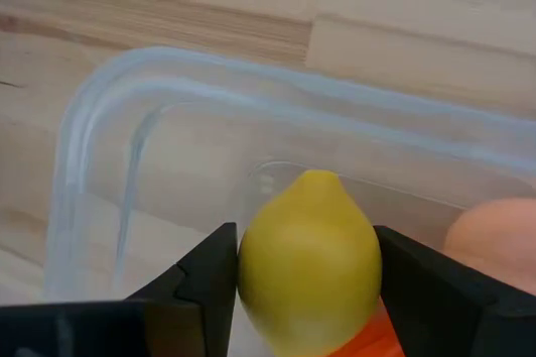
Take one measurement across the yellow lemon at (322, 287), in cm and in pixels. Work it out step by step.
Real span ≈ 4.4 cm
Endpoints: (264, 207), (356, 333)
Apparent span = sqrt((356 - 264)^2 + (333 - 207)^2) = 156 px
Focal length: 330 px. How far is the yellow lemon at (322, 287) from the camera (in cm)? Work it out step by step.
Depth = focal length * real span / apparent span = 330 * 4.4 / 156 = 9.3 cm
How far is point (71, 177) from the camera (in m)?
0.166
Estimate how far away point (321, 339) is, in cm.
8.8
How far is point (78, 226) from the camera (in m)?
0.169
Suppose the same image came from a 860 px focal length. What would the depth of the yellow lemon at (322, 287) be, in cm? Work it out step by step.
Depth = focal length * real span / apparent span = 860 * 4.4 / 156 = 24.3 cm
